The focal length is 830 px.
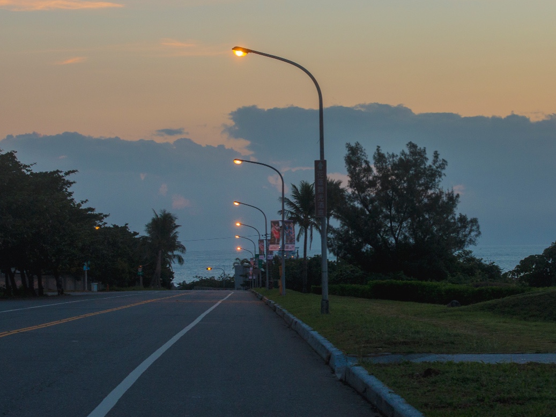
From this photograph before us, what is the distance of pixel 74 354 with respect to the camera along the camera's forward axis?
1424 centimetres

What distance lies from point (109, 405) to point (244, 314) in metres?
21.4

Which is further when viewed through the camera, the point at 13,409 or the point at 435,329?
the point at 435,329

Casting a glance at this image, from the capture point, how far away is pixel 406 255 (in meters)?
71.7

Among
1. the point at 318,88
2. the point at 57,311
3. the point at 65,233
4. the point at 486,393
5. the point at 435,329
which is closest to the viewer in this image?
the point at 486,393

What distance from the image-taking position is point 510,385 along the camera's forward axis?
8.88 metres

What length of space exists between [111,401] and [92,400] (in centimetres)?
23

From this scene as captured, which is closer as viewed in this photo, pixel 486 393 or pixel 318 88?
pixel 486 393

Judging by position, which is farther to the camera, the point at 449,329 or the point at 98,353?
the point at 449,329

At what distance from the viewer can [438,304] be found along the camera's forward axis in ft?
149

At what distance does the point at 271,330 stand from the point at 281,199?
93.1ft

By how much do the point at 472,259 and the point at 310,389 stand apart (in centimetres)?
6710

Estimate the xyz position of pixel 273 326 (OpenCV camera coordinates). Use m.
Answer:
(-0.12, 3.31, 23.54)

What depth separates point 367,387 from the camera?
9662mm

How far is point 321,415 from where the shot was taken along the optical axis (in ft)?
28.1

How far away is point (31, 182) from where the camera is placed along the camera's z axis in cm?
5494

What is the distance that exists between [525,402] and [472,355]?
4.48 m

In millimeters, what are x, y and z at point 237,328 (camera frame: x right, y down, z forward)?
(-1045, 3144, 22010)

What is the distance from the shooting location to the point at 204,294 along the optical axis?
226ft

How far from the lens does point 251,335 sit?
19.7 meters

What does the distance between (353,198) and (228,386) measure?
64.1 metres

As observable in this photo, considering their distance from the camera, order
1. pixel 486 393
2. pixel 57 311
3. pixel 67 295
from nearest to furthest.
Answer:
pixel 486 393, pixel 57 311, pixel 67 295

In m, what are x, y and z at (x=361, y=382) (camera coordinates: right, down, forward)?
(1.01, 2.11, 10.10)
